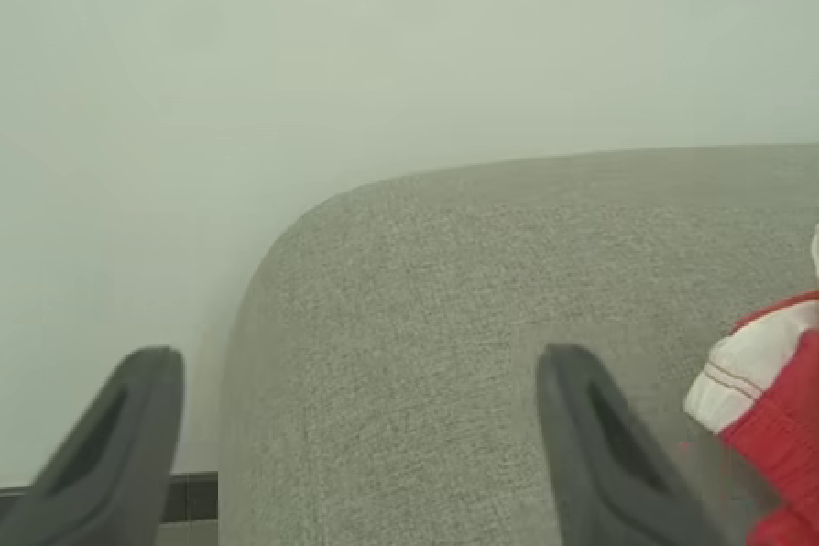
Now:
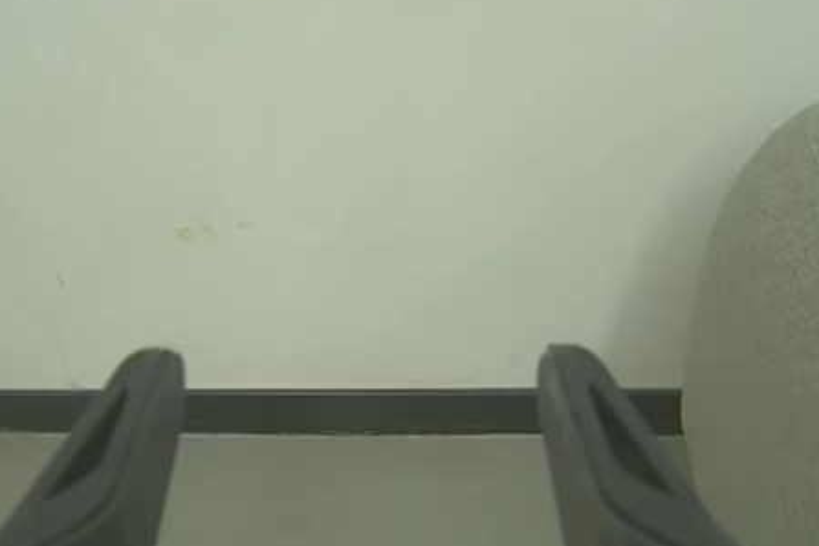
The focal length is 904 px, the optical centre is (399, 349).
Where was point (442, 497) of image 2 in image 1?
out of view
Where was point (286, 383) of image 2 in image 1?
out of view
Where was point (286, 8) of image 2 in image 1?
out of view
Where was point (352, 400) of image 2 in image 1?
out of view
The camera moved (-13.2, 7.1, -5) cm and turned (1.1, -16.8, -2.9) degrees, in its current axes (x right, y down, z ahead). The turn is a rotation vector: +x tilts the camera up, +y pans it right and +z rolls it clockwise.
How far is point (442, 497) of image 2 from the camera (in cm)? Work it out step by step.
Same point in image 1: out of view, so can't triangulate
Depth ≈ 71.8 cm
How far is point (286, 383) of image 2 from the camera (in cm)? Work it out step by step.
Same point in image 1: out of view, so can't triangulate
Depth ≈ 76.7 cm
